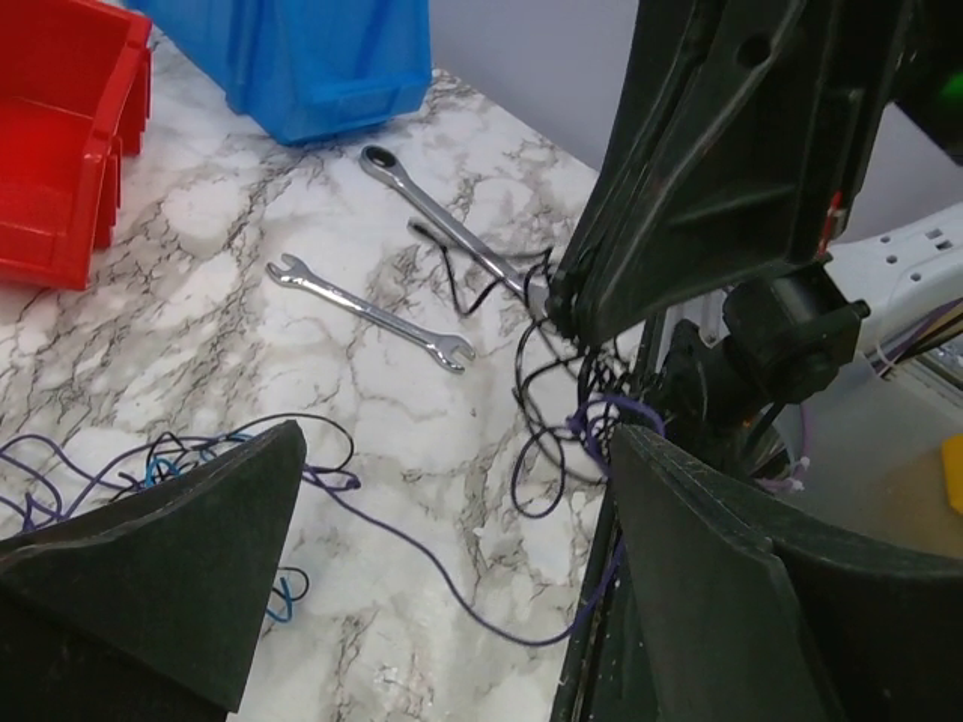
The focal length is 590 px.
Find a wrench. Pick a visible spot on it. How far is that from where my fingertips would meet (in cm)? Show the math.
Where the fingertips would meet: pixel (460, 442), depth ≈ 14.9 cm
Wrench: pixel (443, 346), depth ≈ 41.2 cm
Forward = object depth − fingertip depth = 41.2 − 14.9 = 26.3 cm
Right of the fingertips ≈ -2.3 cm
Down from the fingertips ≈ -3.4 cm
Straight-line distance = √(forward² + right² + down²) = √(26.3² + (-2.3)² + (-3.4)²) = 26.6 cm
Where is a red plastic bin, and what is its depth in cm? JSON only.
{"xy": [75, 56], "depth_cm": 35.8}
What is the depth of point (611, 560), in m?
0.376
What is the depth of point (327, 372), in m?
0.361
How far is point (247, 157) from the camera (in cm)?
44.0
